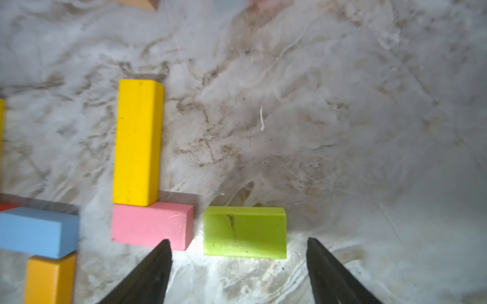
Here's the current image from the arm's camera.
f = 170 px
Forward distance along the gripper's pointing direction, fingertips to the green block at (244,231)? Answer: 0.022 meters
How far must I translate sideways so my jaws align with the green block at (244,231)? Answer: 0.002 meters right
